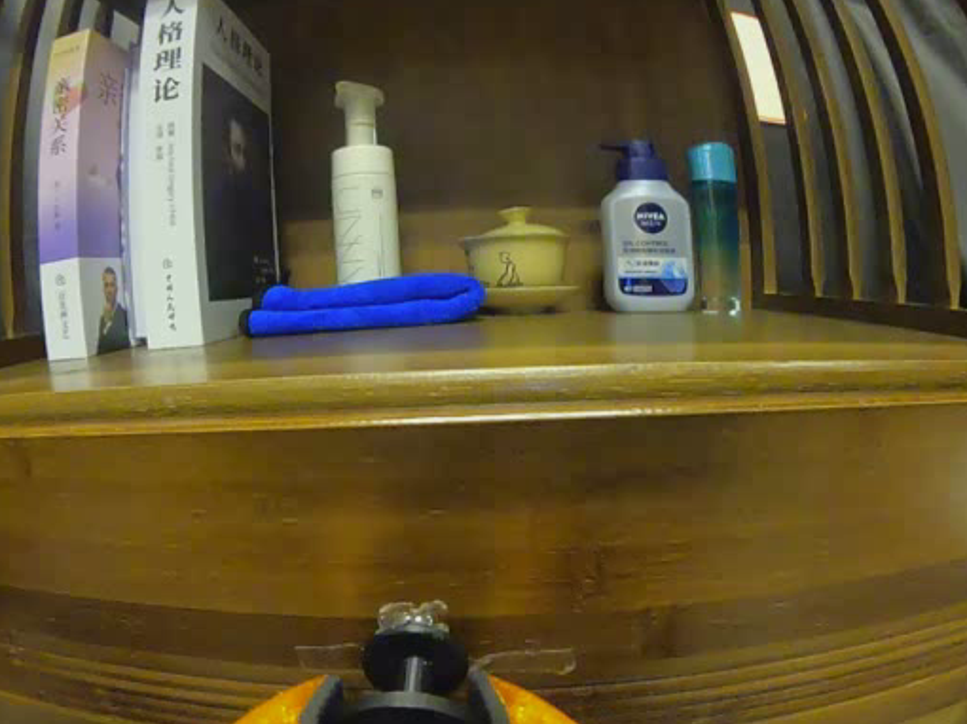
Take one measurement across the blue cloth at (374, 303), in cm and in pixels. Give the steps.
Actual size: about 13.6 cm
Edges: (244, 314), (482, 294)
Size in the image = sqrt((482 - 244)^2 + (314 - 294)^2) = 239 px
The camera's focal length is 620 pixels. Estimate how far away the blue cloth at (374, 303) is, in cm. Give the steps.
Distance = focal length * actual size / size in the image = 620 * 13.6 / 239 = 35.3 cm
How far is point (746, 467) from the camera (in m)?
0.149
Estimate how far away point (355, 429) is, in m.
0.159
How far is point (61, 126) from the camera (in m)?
0.273
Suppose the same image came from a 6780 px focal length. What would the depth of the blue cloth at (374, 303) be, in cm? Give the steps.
Distance = focal length * actual size / size in the image = 6780 * 13.6 / 239 = 385.8 cm
